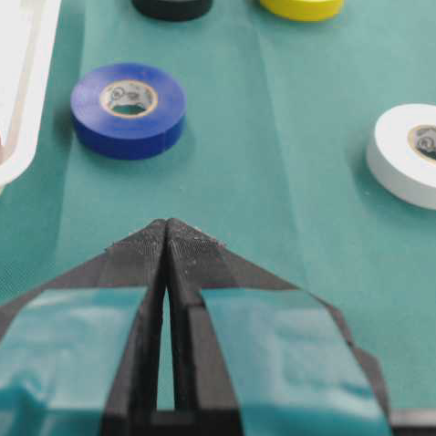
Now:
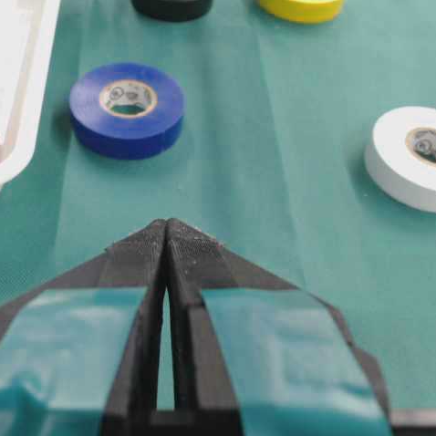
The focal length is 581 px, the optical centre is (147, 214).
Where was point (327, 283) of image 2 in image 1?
[329, 282]
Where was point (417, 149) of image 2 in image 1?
[419, 146]
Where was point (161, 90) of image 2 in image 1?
[162, 90]
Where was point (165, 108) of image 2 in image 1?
[166, 108]
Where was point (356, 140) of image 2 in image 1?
[358, 139]
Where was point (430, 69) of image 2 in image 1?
[431, 67]
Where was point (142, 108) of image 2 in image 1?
[143, 108]
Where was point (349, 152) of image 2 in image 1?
[351, 151]
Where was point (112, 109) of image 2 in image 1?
[113, 109]
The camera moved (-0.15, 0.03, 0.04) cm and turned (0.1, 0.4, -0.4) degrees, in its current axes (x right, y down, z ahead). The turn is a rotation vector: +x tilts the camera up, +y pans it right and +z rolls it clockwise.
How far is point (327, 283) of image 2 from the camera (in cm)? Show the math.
Same point in image 1: (329, 282)
Lens distortion: small
Corrected for the turn = (329, 282) rotated by (-0.1, -0.4, 0.4) degrees = (324, 284)
Shift in x = 324 - 327 = -3 px, too small to triangulate
Estimated depth ≈ 31.4 cm
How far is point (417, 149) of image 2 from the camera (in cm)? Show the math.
Same point in image 1: (419, 146)
Lens distortion: small
Corrected for the turn = (419, 146) rotated by (-0.1, -0.4, 0.4) degrees = (414, 149)
Shift in x = 414 - 417 = -3 px, too small to triangulate
Estimated depth ≈ 38.1 cm
